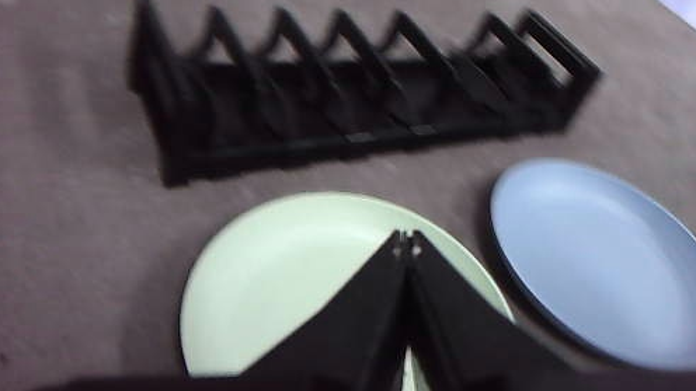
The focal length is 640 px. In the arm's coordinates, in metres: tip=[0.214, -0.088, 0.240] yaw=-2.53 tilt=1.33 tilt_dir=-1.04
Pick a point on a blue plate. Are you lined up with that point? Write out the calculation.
Blue plate: pixel (606, 259)
Spot straight below the gripper: below the picture
Gap right in the picture ≈ 0.246 m
Gap up in the picture ≈ 0.271 m
Picture right, in the arm's axes = (cos(yaw), sin(yaw)) = (cos(-2.53), sin(-2.53)) = (-0.819, -0.574)
Picture up, in the arm's axes = (-sin(yaw), cos(yaw)) = (0.574, -0.819)
Move = gap right * picture right + gap up * picture up = 0.246 * (-0.819, -0.574) + 0.271 * (0.574, -0.819) = (-0.046, -0.363) m
Target = tip + move = (0.214, -0.088) + (-0.046, -0.363) = (0.168, -0.451) m
Distance to move = sqrt((-0.046)^2 + (-0.363)^2) = 0.366 m
Lined up (within 0.02 m)? 0.366 >= 0.02, so no
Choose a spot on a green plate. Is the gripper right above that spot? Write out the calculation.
Green plate: pixel (284, 271)
Spot straight below the gripper: below the picture
Gap right in the picture ≈ -0.009 m
Gap up in the picture ≈ 0.184 m
Picture right, in the arm's axes = (cos(yaw), sin(yaw)) = (cos(-2.53), sin(-2.53)) = (-0.819, -0.574)
Picture up, in the arm's axes = (-sin(yaw), cos(yaw)) = (0.574, -0.819)
Move = gap right * picture right + gap up * picture up = -0.009 * (-0.819, -0.574) + 0.184 * (0.574, -0.819) = (0.113, -0.146) m
Target = tip + move = (0.214, -0.088) + (0.113, -0.146) = (0.327, -0.234) m
Distance to move = sqrt(0.113^2 + (-0.146)^2) = 0.185 m
Lined up (within 0.02 m)? 0.185 >= 0.02, so no
